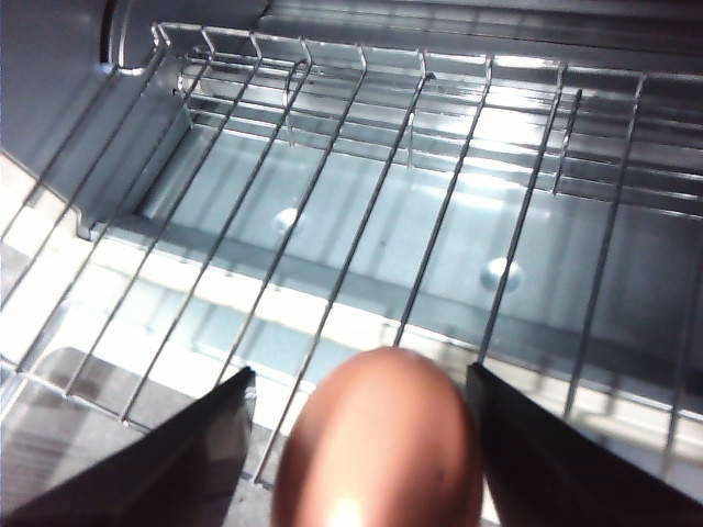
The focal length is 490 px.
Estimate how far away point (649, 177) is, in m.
0.206
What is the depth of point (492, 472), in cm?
10.4
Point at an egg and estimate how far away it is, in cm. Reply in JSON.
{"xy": [381, 452], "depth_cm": 8.9}
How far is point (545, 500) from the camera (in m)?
0.081
